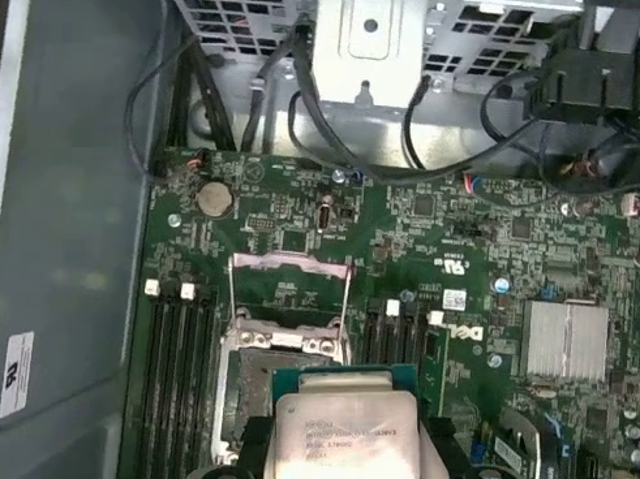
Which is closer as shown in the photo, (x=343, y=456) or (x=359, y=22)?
(x=343, y=456)

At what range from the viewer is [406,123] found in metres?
0.311

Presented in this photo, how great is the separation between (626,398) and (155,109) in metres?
0.323

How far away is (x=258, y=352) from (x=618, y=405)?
209mm

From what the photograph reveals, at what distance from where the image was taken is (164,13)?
1.002ft

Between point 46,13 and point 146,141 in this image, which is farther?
point 146,141

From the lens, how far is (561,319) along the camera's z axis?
0.949ft

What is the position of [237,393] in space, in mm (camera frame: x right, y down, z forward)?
(-47, 89, 298)

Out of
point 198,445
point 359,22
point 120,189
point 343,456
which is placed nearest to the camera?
point 343,456

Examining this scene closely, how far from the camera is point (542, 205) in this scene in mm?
303

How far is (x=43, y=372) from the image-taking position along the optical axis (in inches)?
8.42

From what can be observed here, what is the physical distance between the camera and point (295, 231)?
12.02 inches

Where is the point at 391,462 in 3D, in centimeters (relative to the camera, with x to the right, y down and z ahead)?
(2.1, 6.6, 15.3)

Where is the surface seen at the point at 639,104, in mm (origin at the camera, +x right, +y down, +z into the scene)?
(144, -61, 232)

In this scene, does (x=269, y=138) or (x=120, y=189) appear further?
(x=269, y=138)

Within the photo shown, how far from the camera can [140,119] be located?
0.286 metres

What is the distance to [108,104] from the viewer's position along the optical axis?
24.8cm

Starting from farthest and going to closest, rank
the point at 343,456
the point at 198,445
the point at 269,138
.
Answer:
the point at 269,138 > the point at 198,445 > the point at 343,456

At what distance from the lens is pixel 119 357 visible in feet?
0.953

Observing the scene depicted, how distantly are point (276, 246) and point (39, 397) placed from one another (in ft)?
0.471

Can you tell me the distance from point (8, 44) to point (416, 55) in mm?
157

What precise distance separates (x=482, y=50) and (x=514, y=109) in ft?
0.188

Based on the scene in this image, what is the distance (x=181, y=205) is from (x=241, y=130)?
0.201ft
